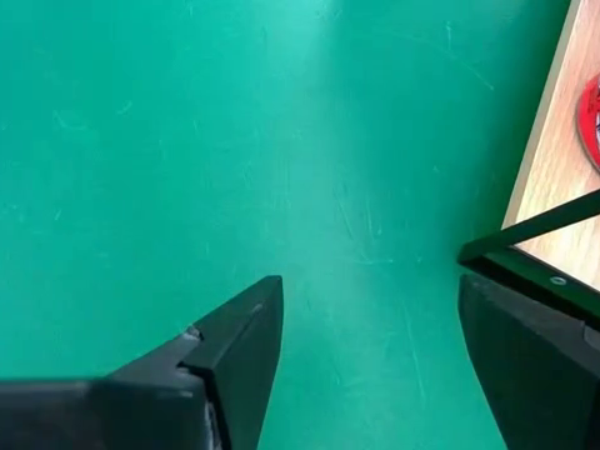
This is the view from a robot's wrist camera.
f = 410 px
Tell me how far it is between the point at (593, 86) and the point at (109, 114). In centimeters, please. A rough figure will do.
Roughly 25 centimeters in a straight line.
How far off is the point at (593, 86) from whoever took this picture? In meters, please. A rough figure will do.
I'd say 0.20 meters.
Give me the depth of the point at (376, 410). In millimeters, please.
193 millimeters or so.
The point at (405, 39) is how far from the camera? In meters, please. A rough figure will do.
It's 0.26 meters away.
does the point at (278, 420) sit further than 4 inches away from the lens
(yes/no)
Yes
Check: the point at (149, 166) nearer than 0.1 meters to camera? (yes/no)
No
